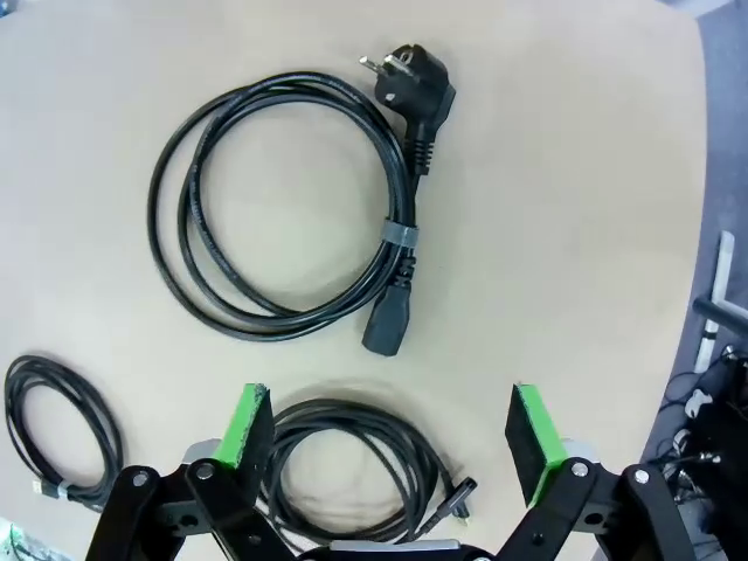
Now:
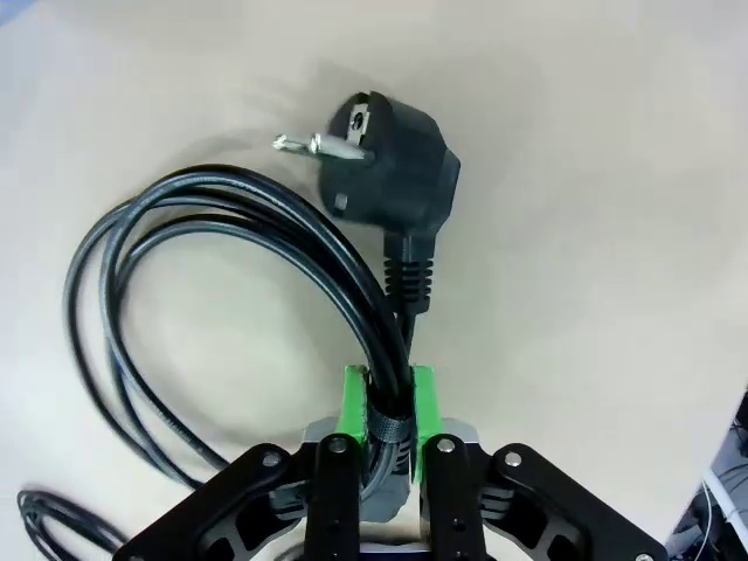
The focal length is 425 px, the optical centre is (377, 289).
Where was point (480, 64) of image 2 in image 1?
[491, 43]
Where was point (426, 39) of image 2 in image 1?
[462, 24]
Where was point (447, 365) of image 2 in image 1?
[449, 230]
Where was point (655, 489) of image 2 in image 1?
[612, 410]
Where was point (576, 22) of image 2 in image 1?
[549, 29]
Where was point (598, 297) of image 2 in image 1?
[557, 198]
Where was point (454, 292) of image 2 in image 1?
[460, 174]
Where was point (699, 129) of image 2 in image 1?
[627, 101]
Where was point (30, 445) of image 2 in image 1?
[55, 300]
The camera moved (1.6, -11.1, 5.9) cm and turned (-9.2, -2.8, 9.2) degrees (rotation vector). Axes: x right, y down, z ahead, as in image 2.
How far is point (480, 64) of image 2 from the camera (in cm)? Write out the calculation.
Same point in image 1: (491, 43)
Lens distortion: too large to triangulate
Depth by eye ≈ 12.3 cm
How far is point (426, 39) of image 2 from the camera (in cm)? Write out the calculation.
Same point in image 1: (462, 24)
Lens distortion: too large to triangulate
Depth by eye ≈ 12.1 cm
